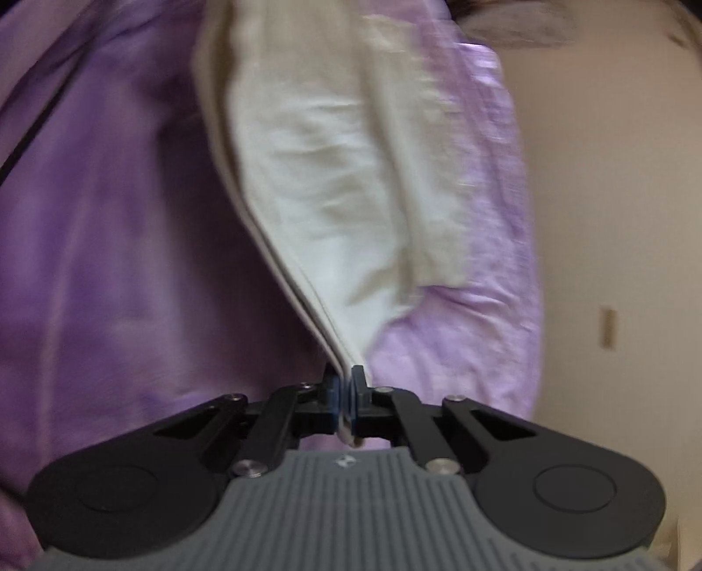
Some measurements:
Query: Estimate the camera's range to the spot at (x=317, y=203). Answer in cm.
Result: around 29.1 centimetres
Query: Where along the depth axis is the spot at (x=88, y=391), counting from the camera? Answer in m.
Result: around 0.128 metres
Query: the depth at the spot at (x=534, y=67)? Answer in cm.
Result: around 144.6 centimetres
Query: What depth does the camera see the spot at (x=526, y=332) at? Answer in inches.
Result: around 39.6 inches
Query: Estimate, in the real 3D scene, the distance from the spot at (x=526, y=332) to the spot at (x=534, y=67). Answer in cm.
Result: around 172.3 centimetres
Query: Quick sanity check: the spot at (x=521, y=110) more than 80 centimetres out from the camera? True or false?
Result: true
